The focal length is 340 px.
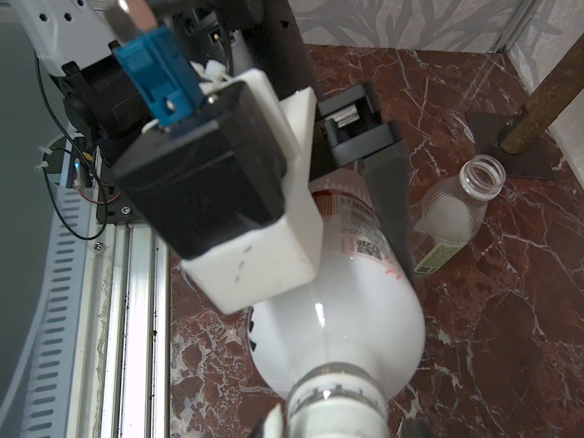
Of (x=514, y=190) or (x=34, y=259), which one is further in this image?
(x=514, y=190)

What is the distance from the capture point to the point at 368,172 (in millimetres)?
142

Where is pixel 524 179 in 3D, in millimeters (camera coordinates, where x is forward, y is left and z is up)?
(555, -419, 67)

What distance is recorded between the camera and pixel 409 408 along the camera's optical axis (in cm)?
37.3

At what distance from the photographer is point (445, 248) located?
1.176 ft

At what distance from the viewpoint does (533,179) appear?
55.5 cm

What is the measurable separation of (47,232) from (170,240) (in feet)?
1.478

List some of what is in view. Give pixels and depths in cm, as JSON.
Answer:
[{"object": "white-wrapped bottle", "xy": [338, 311], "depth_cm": 11.6}]

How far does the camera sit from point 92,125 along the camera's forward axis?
1.321 feet

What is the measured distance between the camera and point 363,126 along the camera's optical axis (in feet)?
0.476

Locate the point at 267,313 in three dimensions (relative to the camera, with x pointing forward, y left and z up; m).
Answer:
(0.126, 0.008, -0.033)

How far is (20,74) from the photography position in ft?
1.850

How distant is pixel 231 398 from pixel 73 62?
0.350m

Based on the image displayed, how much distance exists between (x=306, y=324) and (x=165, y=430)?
32.4 centimetres

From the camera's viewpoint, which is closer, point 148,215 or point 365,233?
point 148,215

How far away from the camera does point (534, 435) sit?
0.363 m

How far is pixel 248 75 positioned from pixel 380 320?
86 millimetres
